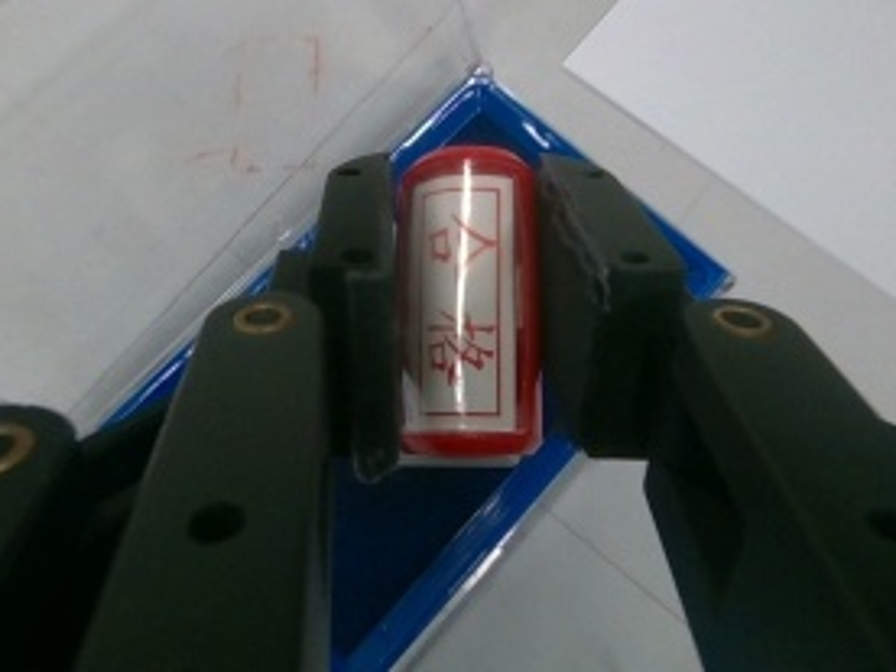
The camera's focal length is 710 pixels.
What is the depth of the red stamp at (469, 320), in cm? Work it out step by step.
Actual span ≈ 4.6 cm
Endpoints: (467, 147), (471, 455)
Span in the image = √((471 − 467)² + (455 − 147)²) = 308 px
Depth = focal length × actual span ÷ span in the image = 710 × 4.6 ÷ 308 = 10.6 cm
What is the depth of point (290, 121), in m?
0.201
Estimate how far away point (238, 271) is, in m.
0.189
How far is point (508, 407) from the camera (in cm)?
10.1
